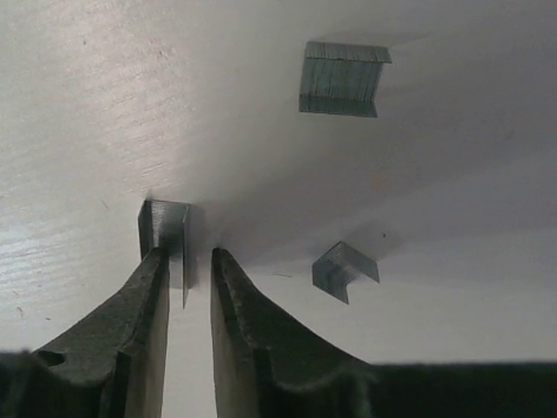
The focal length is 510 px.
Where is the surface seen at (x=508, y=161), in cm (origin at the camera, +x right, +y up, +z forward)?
(5.2, 1.1, 12.6)

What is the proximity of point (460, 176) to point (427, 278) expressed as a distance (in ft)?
0.115

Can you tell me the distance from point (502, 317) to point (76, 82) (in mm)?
136

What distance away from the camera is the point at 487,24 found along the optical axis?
0.347 feet

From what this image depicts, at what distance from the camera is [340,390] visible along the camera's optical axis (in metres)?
0.034

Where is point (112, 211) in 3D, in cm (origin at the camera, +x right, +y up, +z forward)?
(-4.7, -0.1, 13.9)

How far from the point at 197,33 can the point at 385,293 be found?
93 millimetres

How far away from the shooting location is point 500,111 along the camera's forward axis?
11.8 cm

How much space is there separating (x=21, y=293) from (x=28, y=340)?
1.12 inches

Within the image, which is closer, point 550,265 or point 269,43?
point 269,43

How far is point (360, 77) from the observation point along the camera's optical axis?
0.112 meters

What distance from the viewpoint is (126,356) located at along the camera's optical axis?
0.072 meters

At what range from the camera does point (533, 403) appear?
36 millimetres

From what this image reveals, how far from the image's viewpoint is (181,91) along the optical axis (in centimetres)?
11.5

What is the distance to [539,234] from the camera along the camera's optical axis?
140 mm

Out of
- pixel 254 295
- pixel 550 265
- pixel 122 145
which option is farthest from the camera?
pixel 550 265

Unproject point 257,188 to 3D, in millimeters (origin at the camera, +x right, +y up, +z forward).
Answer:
(-6, 5, 133)

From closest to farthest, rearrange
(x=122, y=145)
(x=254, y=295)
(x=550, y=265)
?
(x=254, y=295) < (x=122, y=145) < (x=550, y=265)

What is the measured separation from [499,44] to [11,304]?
165 millimetres

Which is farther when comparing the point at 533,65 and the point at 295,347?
the point at 533,65

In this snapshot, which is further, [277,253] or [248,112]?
[277,253]

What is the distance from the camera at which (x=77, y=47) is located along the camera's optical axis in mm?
108

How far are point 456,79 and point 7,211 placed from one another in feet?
0.406
